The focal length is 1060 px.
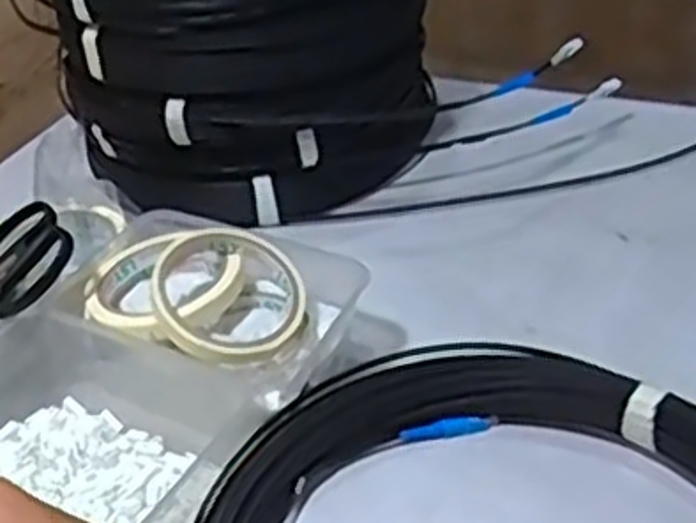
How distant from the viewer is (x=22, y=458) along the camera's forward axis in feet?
1.937

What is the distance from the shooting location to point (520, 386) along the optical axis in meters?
0.597

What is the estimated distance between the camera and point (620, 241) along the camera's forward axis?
744mm

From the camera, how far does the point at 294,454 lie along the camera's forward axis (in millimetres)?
579

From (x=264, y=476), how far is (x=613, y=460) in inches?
7.33

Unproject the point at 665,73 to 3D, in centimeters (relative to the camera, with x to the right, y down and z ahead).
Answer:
(41.4, -24.8, 148.5)

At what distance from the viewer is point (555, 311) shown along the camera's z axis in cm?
70.1

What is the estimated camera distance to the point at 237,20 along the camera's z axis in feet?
2.262

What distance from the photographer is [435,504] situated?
0.572 m

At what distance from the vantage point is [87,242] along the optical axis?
29.20 inches

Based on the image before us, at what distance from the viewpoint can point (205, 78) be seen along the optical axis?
2.358 feet

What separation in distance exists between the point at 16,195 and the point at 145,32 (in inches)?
5.53

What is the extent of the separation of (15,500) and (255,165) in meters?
0.508

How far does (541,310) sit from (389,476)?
0.569ft

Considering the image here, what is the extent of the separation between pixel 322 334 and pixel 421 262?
0.424 feet

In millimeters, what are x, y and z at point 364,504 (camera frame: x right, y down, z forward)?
(8, 131, 574)

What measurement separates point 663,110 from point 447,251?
0.790ft

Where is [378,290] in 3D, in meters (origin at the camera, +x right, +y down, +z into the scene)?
(0.019, 0.020, 0.712)
